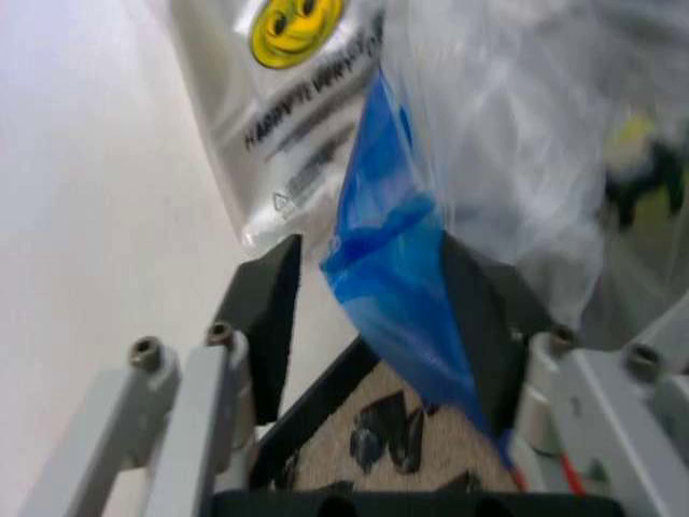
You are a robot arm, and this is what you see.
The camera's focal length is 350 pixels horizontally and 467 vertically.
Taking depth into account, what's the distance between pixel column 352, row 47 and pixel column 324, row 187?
12.4 centimeters
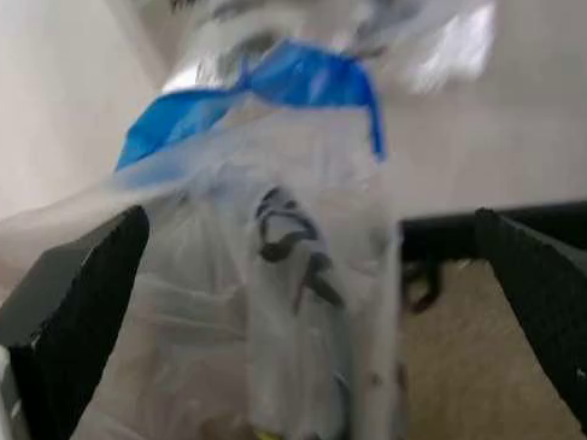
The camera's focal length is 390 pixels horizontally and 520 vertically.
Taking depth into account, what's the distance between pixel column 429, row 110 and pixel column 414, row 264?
15.6 centimeters
